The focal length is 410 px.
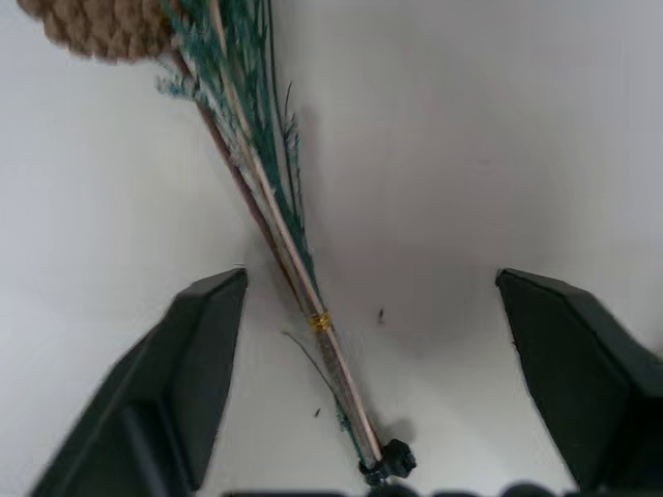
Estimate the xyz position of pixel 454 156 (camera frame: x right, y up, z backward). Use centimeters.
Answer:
(3.4, 2.6, -11.2)

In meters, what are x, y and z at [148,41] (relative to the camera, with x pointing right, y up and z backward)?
(-0.039, 0.045, -0.086)

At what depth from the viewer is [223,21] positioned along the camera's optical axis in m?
0.087

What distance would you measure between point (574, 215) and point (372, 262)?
60 millimetres

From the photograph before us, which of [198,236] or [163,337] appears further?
[198,236]

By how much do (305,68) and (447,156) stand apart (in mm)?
44

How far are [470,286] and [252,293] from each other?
0.200 ft

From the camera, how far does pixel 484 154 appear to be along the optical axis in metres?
0.112

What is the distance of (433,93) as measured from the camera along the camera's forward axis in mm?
109

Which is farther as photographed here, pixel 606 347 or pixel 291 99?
pixel 291 99

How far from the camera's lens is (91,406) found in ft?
0.201

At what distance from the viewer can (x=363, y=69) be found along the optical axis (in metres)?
0.106

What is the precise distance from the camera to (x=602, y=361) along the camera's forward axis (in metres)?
0.066

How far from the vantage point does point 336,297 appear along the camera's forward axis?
0.113 m

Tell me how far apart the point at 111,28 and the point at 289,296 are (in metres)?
0.073

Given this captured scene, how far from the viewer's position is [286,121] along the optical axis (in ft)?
0.344

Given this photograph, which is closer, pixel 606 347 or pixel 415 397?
pixel 606 347

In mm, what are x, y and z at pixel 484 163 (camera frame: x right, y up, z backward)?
(42, 24, -113)

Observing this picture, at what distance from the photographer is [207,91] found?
0.093 meters

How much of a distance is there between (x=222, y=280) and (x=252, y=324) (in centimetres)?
2.4

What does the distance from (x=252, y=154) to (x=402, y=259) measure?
0.049 meters
